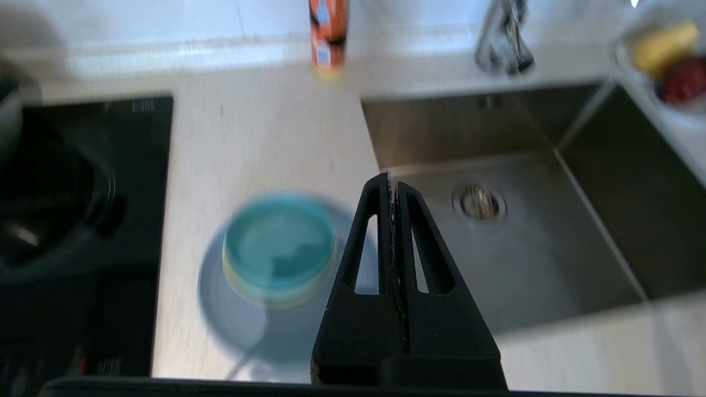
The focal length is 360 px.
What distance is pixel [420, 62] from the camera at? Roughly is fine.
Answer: About 65 cm.
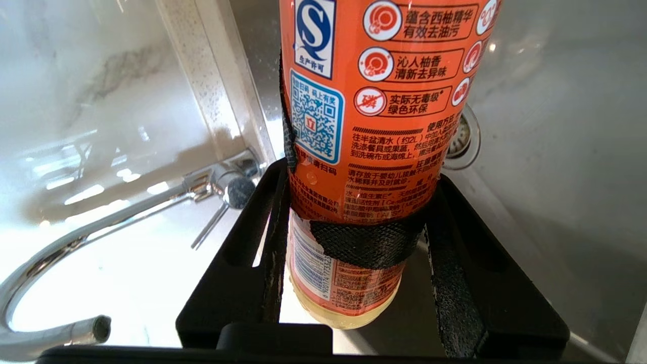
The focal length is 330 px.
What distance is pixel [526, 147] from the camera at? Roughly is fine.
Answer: About 37 cm.
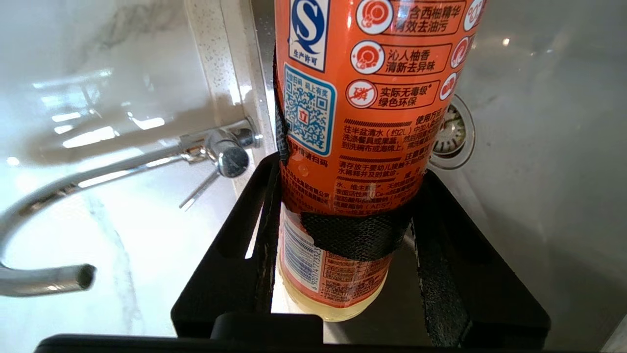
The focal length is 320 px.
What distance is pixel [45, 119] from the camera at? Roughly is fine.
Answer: About 42 cm.
